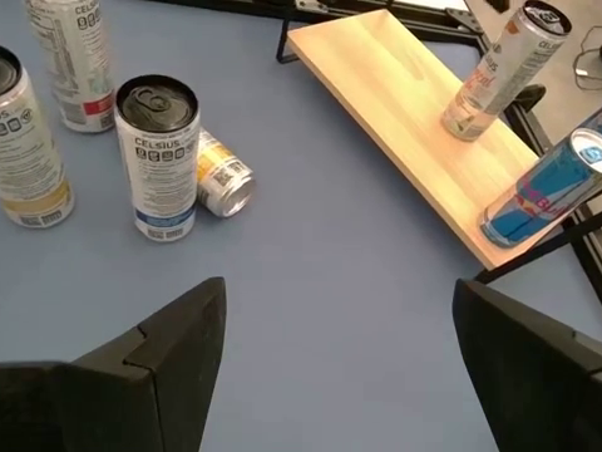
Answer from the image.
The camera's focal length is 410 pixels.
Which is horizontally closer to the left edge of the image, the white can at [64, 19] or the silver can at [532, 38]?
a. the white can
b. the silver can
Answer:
a
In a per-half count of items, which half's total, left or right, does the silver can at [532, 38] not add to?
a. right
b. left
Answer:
b
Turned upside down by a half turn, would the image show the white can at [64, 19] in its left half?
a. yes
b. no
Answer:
b
